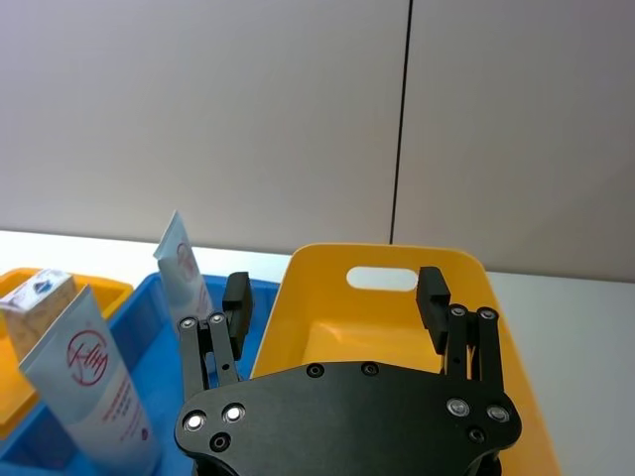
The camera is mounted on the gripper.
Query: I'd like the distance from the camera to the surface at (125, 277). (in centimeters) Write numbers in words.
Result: Fifty-seven centimetres.
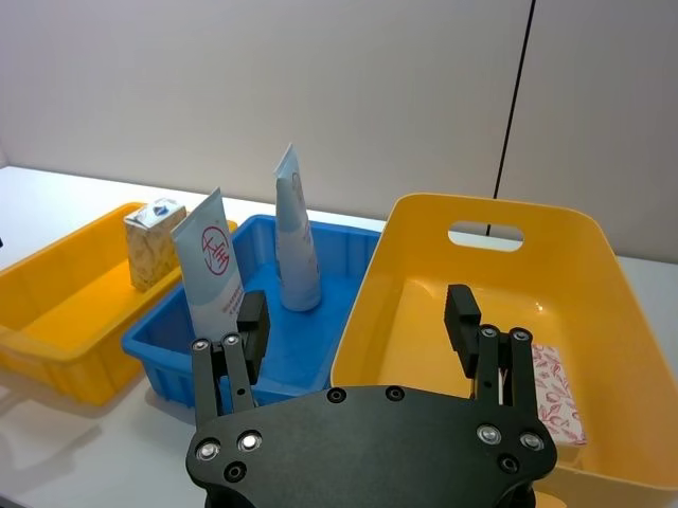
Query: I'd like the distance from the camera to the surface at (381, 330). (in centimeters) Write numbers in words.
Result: Thirty-nine centimetres.
